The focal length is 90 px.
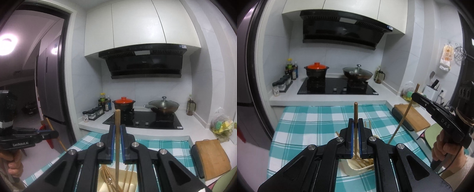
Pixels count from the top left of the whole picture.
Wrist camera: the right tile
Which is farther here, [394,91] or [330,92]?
[394,91]

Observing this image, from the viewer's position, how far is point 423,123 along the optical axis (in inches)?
20.86

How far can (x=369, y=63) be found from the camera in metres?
1.189

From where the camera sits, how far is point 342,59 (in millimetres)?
1070

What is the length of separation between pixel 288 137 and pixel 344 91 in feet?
1.967

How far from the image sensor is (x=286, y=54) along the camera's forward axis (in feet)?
2.345

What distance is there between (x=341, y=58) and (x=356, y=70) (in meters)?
0.336

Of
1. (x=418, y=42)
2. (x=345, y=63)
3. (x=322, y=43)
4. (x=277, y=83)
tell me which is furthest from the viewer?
(x=345, y=63)

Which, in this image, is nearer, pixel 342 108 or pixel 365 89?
pixel 342 108

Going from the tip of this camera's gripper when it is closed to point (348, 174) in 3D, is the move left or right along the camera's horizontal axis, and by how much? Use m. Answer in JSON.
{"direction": "left", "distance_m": 0.024}

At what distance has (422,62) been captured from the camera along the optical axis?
2.499 feet

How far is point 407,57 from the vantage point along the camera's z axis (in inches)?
30.17

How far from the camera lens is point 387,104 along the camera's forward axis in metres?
0.799

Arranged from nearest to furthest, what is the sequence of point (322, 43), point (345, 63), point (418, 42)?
point (418, 42), point (322, 43), point (345, 63)

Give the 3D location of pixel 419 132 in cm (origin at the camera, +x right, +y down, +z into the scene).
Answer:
(43.5, 23.2, 46.5)

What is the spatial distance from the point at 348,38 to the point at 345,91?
615 millimetres

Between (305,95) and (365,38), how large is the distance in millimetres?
851

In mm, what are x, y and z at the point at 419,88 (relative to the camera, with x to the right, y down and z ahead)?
(733, -107, 848)

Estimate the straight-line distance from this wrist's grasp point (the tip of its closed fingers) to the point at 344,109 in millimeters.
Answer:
557

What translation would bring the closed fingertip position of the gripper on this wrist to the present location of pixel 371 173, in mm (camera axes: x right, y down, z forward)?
(75, 301, 163)

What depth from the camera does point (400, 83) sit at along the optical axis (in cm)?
90.4

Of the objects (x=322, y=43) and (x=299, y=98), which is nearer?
(x=299, y=98)

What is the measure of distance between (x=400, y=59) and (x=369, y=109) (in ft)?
2.194

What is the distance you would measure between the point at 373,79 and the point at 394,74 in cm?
37.7

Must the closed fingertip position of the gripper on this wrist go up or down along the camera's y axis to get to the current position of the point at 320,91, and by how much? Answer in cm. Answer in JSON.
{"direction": "up", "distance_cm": 9.3}

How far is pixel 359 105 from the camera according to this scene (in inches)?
29.36

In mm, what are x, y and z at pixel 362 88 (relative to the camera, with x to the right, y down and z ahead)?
(84, -93, 940)
